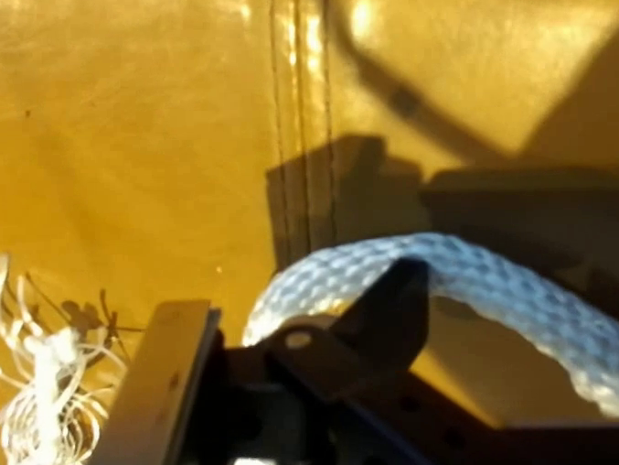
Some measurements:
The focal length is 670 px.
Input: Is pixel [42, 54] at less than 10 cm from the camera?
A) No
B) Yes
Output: A
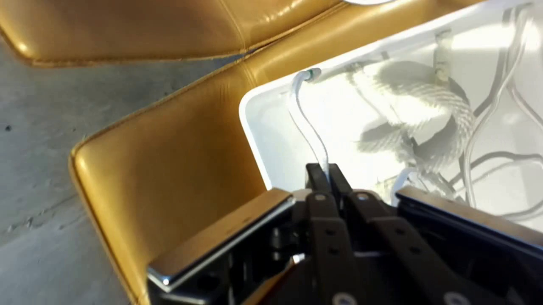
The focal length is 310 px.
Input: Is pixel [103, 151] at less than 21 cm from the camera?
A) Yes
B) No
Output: B
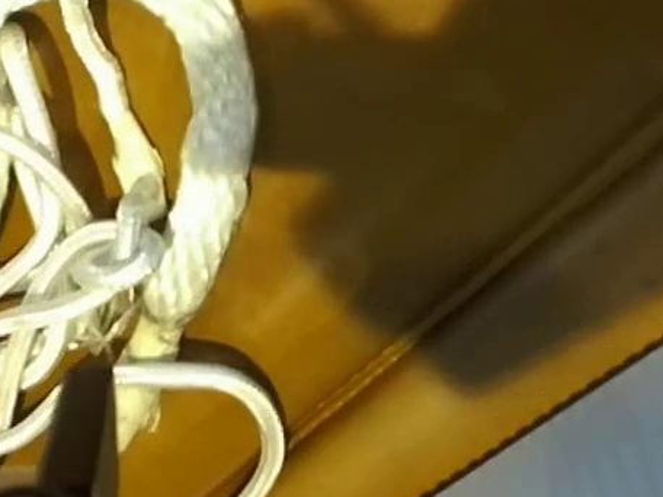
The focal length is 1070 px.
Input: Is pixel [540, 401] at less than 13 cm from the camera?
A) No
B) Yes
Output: A
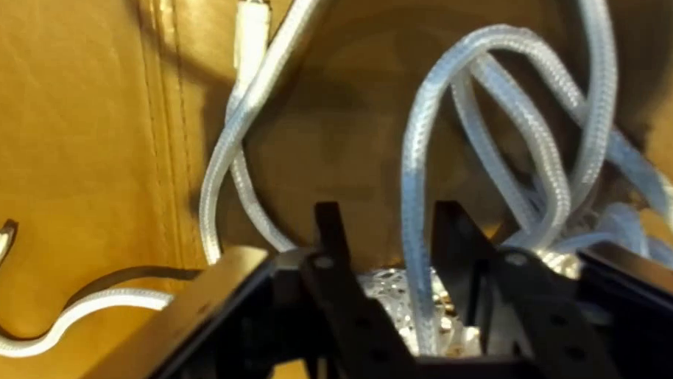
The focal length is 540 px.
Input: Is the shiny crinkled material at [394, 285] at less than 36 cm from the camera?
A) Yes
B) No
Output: A
